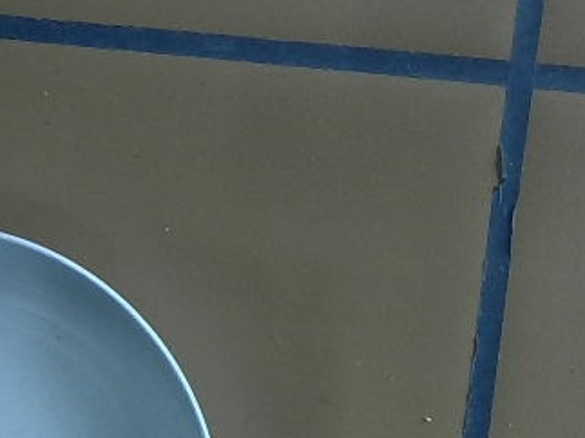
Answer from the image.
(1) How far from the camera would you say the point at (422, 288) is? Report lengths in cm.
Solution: 33.3 centimetres
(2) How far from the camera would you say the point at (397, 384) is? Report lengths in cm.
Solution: 33.2 centimetres
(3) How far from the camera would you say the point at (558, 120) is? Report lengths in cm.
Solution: 32.9 centimetres
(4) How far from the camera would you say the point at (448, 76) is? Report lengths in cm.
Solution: 33.5 centimetres
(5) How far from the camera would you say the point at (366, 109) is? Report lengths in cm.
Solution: 33.8 centimetres
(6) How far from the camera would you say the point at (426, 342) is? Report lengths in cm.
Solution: 33.1 centimetres
